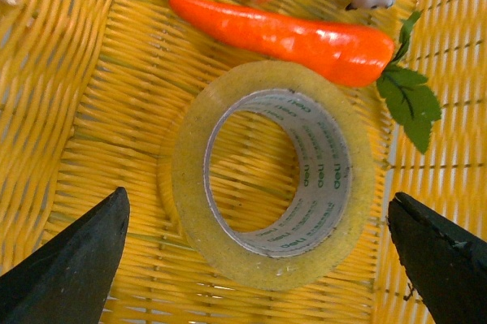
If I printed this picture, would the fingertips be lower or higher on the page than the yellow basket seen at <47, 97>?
Lower

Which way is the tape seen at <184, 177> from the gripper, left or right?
Left

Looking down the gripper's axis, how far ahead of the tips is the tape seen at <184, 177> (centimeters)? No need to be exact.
Roughly 3 centimeters

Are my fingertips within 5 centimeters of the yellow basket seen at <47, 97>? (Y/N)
N

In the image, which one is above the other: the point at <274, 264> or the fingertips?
The fingertips

